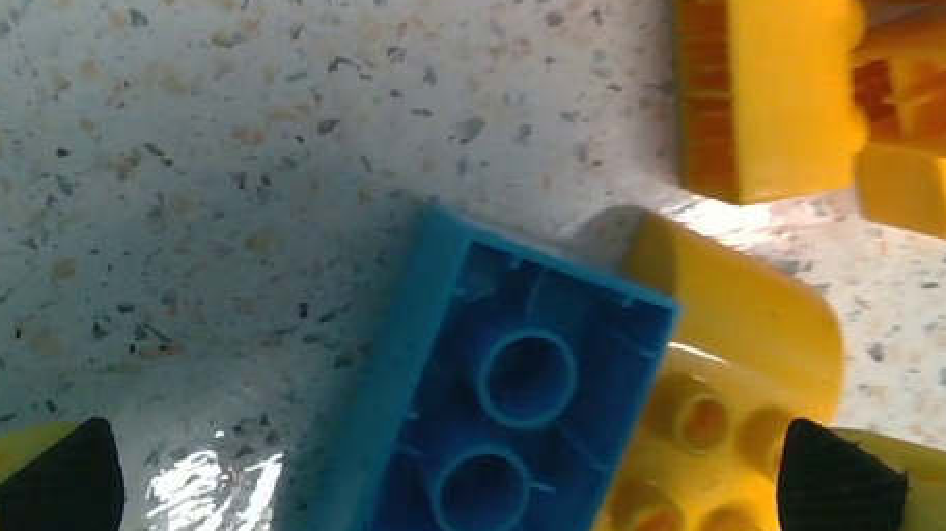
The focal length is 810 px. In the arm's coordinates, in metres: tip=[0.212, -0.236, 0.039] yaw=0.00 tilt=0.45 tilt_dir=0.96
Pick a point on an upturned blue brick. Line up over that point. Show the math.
Upturned blue brick: pixel (482, 473)
Where the gripper would land: (425, 424)
Offset right in the picture ≈ 0.008 m
Offset up in the picture ≈ -0.009 m
Picture right, in the arm's axes = (cos(yaw), sin(yaw)) = (cos(0.00), sin(0.00)) = (1.000, 0.000)
Picture up, in the arm's axes = (-sin(yaw), cos(yaw)) = (0.000, 1.000)
Move = offset right × picture right + offset up × picture up = 0.008 × (1.000, 0.000) + (-0.009) × (0.000, 1.000) = (0.008, -0.009) m
Goal = tip + move = (0.212, -0.236) + (0.008, -0.009) = (0.220, -0.245) m
Distance to move = √(0.008² + (-0.009)²) = 0.012 m
Already lined up (within 0.02 m)? 0.012 < 0.02, so yes
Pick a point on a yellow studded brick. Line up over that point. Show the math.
Yellow studded brick: pixel (710, 442)
Where the gripper would land: (425, 424)
Offset right in the picture ≈ 0.040 m
Offset up in the picture ≈ -0.006 m
Picture right, in the arm's axes = (cos(yaw), sin(yaw)) = (cos(0.00), sin(0.00)) = (1.000, 0.000)
Picture up, in the arm's axes = (-sin(yaw), cos(yaw)) = (0.000, 1.000)
Move = offset right × picture right + offset up × picture up = 0.040 × (1.000, 0.000) + (-0.006) × (0.000, 1.000) = (0.040, -0.006) m
Goal = tip + move = (0.212, -0.236) + (0.040, -0.006) = (0.252, -0.242) m
Distance to move = √(0.040² + (-0.006)²) = 0.040 m
Already lined up (within 0.02 m)? 0.040 ≥ 0.02, so no
